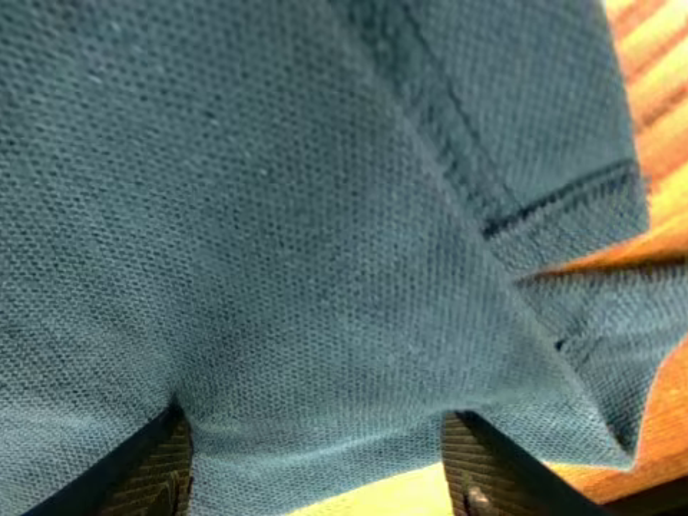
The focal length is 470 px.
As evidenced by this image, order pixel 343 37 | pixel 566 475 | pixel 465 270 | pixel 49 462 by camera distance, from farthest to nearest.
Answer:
pixel 566 475
pixel 49 462
pixel 465 270
pixel 343 37

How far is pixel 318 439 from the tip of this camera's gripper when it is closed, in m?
0.004

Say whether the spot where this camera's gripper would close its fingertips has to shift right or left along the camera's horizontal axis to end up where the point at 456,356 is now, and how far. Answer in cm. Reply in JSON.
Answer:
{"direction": "right", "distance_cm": 2.2}

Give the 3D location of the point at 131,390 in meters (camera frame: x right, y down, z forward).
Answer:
(-0.036, 0.022, 0.077)

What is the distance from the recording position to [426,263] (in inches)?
2.54

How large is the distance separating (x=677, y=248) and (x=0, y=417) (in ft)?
0.371

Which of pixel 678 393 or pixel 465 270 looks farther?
pixel 678 393

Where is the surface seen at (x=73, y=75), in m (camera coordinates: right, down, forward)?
(-0.027, -0.018, 0.045)

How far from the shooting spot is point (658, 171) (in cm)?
6.4

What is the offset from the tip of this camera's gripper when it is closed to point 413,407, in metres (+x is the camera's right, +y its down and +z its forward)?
(0.017, -0.006, -0.007)

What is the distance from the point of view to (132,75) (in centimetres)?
4.5

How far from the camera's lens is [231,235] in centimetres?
6.0

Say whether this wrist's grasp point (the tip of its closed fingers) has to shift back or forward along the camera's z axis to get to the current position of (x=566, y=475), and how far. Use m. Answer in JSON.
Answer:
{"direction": "forward", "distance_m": 0.038}

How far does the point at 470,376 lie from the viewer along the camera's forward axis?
0.082m

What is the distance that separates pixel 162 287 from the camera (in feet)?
0.212

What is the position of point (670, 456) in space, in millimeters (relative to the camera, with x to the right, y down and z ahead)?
(89, 54, 130)

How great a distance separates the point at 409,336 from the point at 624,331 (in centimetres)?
3.9

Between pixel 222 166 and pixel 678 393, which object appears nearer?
pixel 222 166

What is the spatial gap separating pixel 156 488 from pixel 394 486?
71mm

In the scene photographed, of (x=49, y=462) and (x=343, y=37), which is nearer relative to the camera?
(x=343, y=37)

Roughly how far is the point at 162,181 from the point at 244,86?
1.5 cm

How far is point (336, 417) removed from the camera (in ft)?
0.282

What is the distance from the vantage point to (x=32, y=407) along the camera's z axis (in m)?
0.074

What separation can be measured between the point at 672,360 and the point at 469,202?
69 mm

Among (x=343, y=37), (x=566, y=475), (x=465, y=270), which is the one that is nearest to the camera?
(x=343, y=37)

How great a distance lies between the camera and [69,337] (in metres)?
0.067

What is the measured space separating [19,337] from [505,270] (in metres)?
0.071
